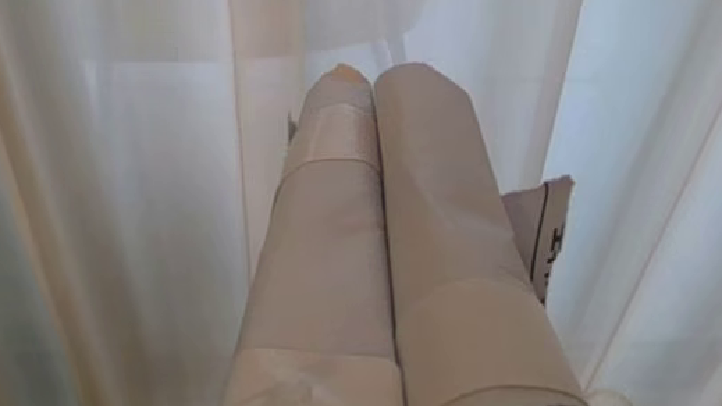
Could you estimate how far the surface at (74, 47) is from the camera? Measure in m. Round it. Digits only. 0.71
How far is the surface at (262, 127) located from the surface at (148, 25)? Measure in m. Round it. Digits only. 0.12
Order the surface at (251, 153) and the surface at (527, 22) by distance to the camera: which is closest? surface at (527, 22)
Depth reading at the surface at (548, 6)? Measure in m. Round it. Digits only. 0.64
How far back from the lens is the surface at (262, 127)? Measure in m. Round it. Digits only. 0.74
What depth would a depth sensor at the camera report for the surface at (39, 234)? Measure in m. Round it. Digits only. 0.77
Tell me how far it is between the surface at (251, 153) and the surface at (548, 6). Measure in m. Round it. Digits only. 0.28
